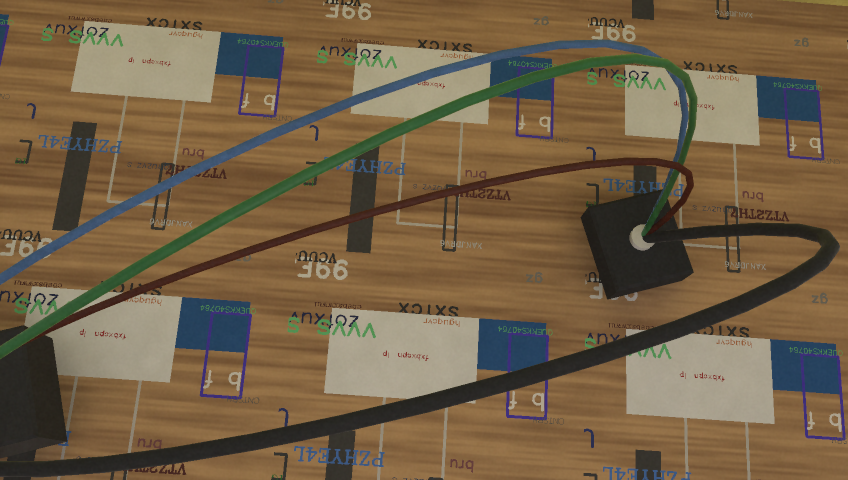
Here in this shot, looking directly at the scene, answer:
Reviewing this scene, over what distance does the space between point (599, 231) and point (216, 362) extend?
10.14 inches

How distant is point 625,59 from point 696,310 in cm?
28.5

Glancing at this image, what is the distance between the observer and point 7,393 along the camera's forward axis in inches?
18.80

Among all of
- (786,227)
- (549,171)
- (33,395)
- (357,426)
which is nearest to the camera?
(357,426)

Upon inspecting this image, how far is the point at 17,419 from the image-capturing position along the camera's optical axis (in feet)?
1.555

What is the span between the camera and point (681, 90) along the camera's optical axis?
17.52 inches

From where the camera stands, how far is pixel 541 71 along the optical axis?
298 millimetres

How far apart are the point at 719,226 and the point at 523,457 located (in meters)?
0.184

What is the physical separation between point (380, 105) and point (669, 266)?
0.223 metres

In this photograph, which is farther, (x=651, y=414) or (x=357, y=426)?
(x=651, y=414)

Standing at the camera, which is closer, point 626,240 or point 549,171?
point 549,171

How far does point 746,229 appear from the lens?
1.544 feet

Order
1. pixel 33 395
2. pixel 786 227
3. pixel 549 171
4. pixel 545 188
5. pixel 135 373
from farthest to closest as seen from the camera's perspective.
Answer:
pixel 545 188 > pixel 135 373 > pixel 33 395 > pixel 786 227 > pixel 549 171

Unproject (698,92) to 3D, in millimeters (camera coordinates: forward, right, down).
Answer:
(608, 196, -105)

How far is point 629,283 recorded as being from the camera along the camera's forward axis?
538mm

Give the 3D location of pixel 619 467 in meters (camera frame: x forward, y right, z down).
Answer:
(0.531, 0.122, 0.142)

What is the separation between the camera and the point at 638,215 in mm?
551

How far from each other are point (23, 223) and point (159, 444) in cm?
17.2

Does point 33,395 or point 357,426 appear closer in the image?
point 357,426

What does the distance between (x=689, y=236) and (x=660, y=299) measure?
67mm

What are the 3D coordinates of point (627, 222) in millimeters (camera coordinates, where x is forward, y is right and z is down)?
(549, 131, -11)

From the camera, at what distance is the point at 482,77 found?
60.2cm

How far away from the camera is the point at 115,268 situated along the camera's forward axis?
0.551m
